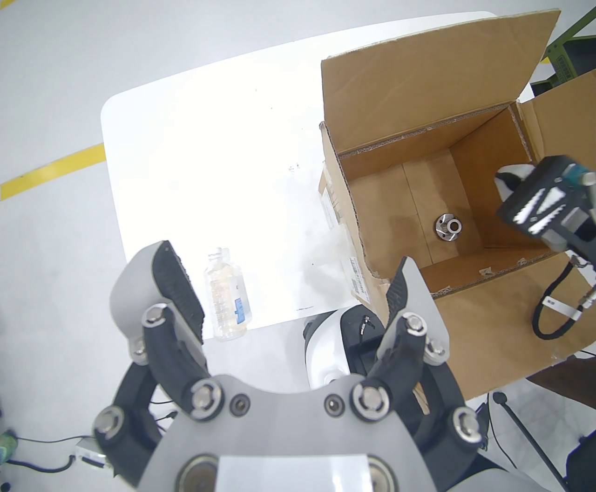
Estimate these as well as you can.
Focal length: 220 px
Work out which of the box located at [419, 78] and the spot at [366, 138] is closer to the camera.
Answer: the box located at [419, 78]
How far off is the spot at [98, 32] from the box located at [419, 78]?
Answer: approx. 186.2 cm
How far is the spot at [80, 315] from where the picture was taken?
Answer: approx. 110.2 cm
